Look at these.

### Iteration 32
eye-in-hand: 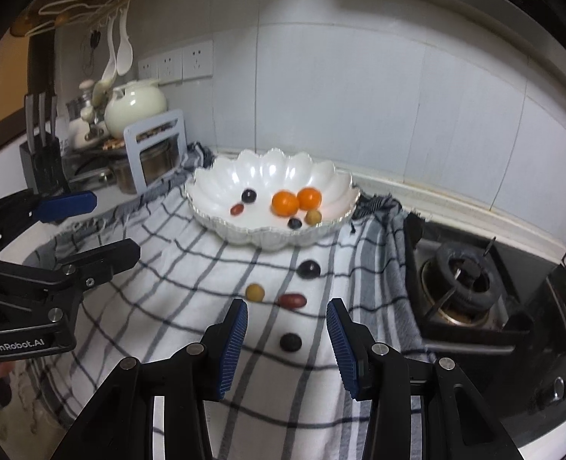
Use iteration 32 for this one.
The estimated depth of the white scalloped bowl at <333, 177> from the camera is 0.440 metres.
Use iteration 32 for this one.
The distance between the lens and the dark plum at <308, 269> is 0.290 metres.

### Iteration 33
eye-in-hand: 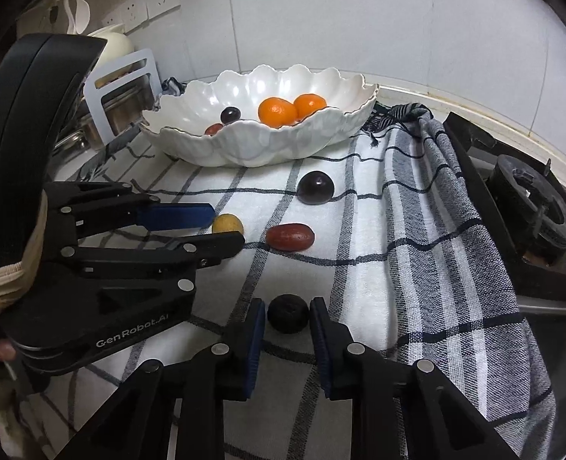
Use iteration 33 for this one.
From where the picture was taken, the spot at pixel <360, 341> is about 0.113 metres away.

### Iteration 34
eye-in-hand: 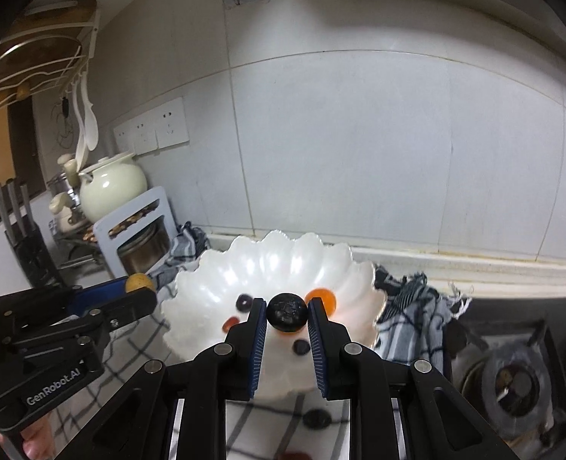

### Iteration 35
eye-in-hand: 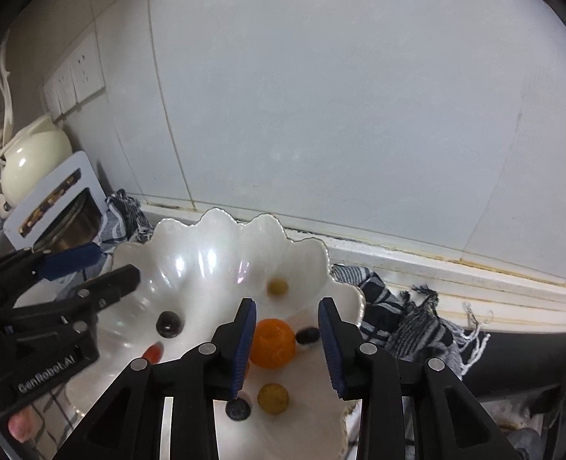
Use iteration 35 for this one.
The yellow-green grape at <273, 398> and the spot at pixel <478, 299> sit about 0.275 metres from each other.
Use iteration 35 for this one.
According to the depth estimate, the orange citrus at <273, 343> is 0.177 metres from the camera.
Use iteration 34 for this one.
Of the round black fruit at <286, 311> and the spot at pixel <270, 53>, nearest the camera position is the round black fruit at <286, 311>.
